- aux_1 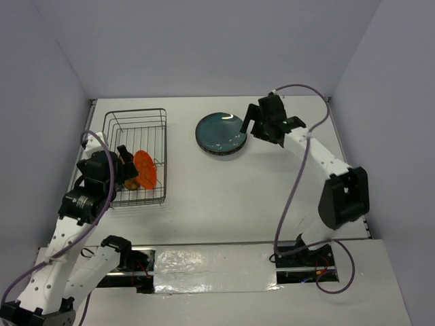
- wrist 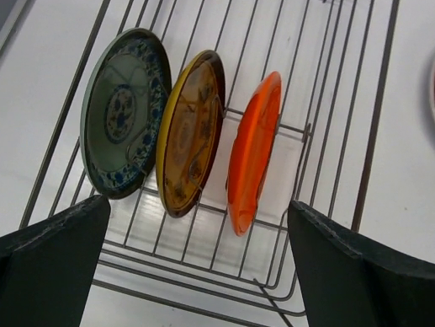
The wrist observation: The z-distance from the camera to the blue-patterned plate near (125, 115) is 30.0 centimetres.
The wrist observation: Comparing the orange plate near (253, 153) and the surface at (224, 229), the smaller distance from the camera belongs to the orange plate near (253, 153).
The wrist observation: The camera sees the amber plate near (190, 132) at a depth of 31.1 centimetres.
